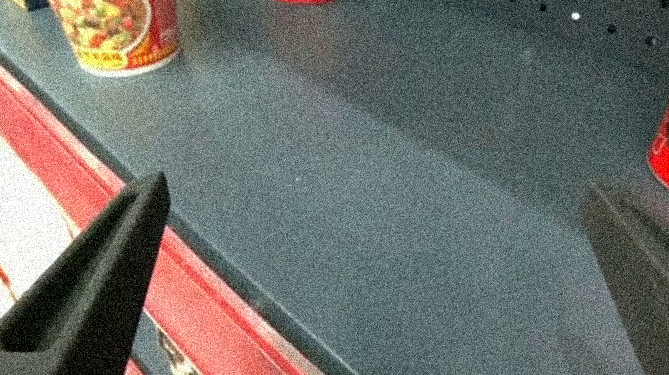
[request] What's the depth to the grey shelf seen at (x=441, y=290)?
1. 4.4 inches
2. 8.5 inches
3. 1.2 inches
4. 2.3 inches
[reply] 2. 8.5 inches
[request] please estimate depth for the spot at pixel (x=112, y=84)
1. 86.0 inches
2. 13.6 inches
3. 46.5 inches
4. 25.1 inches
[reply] 2. 13.6 inches
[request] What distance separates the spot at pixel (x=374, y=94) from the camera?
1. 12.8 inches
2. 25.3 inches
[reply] 1. 12.8 inches
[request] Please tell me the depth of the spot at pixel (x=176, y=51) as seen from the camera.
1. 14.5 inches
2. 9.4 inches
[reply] 1. 14.5 inches
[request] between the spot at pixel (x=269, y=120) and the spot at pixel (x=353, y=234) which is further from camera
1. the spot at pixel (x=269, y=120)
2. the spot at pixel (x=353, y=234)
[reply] 1. the spot at pixel (x=269, y=120)
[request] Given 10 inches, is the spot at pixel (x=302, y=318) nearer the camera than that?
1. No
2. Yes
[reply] 2. Yes
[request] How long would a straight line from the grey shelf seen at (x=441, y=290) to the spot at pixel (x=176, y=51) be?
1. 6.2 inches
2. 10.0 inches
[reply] 2. 10.0 inches
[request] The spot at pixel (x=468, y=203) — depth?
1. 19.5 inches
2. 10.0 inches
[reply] 2. 10.0 inches
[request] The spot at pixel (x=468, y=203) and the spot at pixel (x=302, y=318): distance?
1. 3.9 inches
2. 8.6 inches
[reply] 1. 3.9 inches
